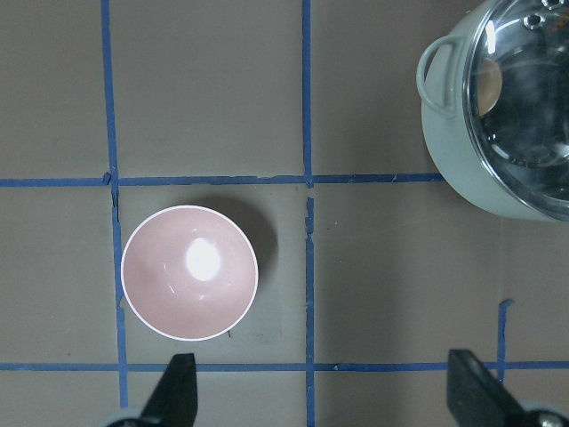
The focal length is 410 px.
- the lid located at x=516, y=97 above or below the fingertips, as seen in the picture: above
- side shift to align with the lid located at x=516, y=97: right 23.3 cm
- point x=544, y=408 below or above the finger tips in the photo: below
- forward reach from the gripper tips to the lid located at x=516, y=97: 30.3 cm
